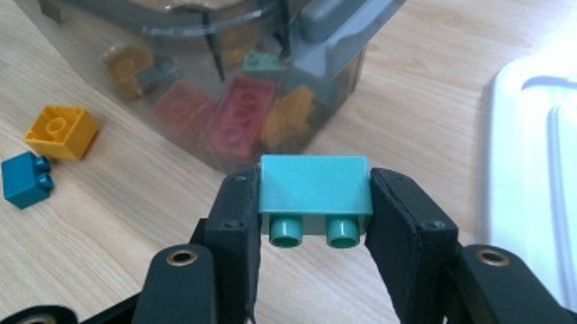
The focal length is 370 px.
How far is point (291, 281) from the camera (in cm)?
19.4
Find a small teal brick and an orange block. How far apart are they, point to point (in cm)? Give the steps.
Small teal brick: at (24, 168), depth: about 23.2 cm
Orange block: at (61, 131), depth: about 23.9 cm
Gap across the image: about 3.1 cm
Depth gap = 23.9 - 23.2 = 0.7 cm
Straight-line distance = sqrt(gap across the image^2 + depth gap^2) = sqrt(3.1^2 + 0.7^2) = 3.2 cm
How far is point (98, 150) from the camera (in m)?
0.254
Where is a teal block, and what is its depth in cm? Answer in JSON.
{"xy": [313, 187], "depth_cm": 9.6}
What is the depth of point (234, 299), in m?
0.074
